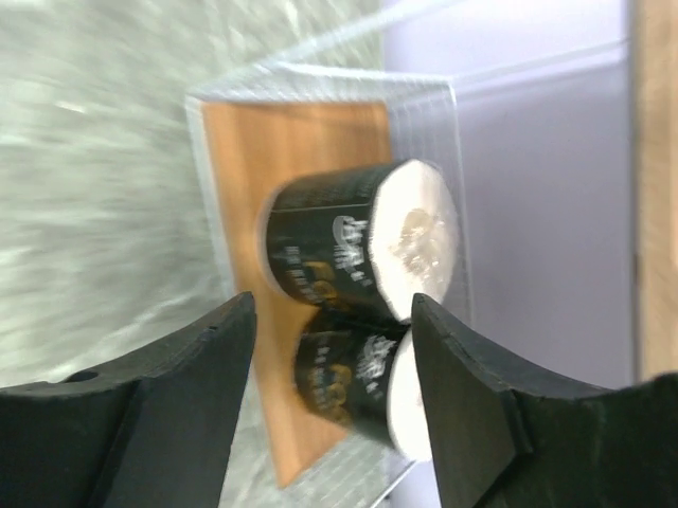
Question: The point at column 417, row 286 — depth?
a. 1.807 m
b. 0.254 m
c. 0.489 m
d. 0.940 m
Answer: b. 0.254 m

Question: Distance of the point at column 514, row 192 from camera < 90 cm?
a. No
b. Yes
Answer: b. Yes

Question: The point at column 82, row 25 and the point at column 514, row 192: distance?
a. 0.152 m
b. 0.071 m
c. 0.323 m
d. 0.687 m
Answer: c. 0.323 m

